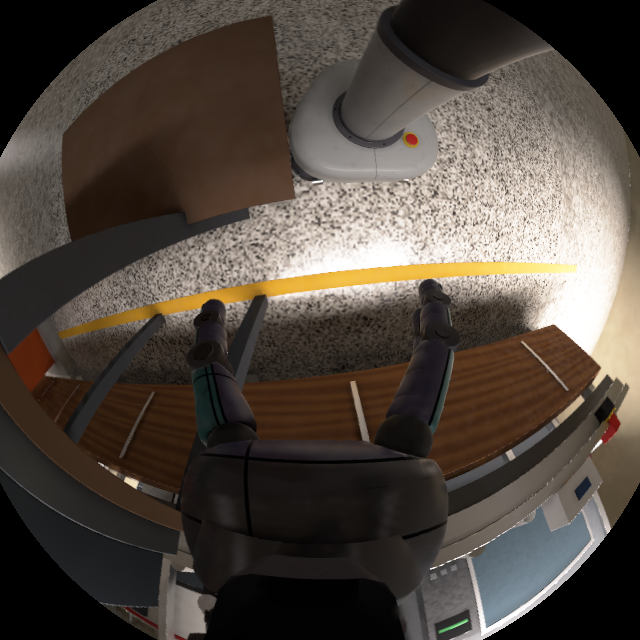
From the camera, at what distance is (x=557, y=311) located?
1.03m

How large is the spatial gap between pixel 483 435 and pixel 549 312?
151.3cm

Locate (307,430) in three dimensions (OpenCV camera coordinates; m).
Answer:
(-0.039, 0.341, 0.608)

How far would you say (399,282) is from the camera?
87.1 cm

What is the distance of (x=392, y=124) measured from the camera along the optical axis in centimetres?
27.1

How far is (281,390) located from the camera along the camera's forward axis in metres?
0.77

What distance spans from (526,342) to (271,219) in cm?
132.5

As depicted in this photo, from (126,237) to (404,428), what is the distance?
0.30 m

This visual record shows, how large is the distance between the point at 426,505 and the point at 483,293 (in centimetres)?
124.9

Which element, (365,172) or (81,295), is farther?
(81,295)

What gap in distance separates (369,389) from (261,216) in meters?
0.73

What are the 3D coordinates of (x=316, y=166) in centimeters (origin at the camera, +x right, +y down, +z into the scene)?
(-0.8, -36.9, 42.9)

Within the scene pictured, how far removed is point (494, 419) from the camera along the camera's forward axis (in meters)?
0.49

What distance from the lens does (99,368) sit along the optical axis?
3.448 feet

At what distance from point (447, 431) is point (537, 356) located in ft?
2.18

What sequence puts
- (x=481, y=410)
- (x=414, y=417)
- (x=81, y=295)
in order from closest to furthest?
(x=414, y=417) → (x=481, y=410) → (x=81, y=295)

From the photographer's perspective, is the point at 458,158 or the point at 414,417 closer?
the point at 414,417

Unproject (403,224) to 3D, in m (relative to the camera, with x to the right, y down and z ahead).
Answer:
(0.326, -0.373, 0.746)

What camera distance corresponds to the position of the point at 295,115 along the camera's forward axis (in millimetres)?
354

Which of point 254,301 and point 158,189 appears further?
point 254,301

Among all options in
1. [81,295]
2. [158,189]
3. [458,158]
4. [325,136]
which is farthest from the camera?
[81,295]

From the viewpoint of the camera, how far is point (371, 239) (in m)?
0.78

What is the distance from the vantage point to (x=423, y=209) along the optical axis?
714 mm
